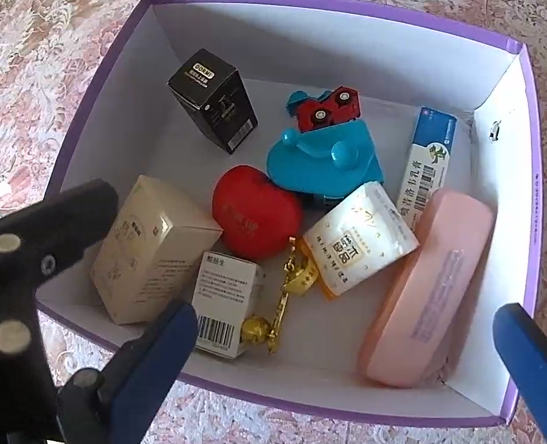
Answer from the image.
camera range to the toothpaste box at pixel x=428, y=160 (inches): 10.0
camera range to the tissue pack at pixel x=361, y=243 (inches): 8.6
camera range to the black carton at pixel x=215, y=99 (inches): 9.0
camera range to the red toy car at pixel x=330, y=108 (inches): 10.4
camera range to the beige carton at pixel x=151, y=249 (inches): 8.5
camera range to the spot at pixel x=209, y=273 (inches): 9.5
camera depth of the red heart at pixel x=258, y=211 (inches): 9.5
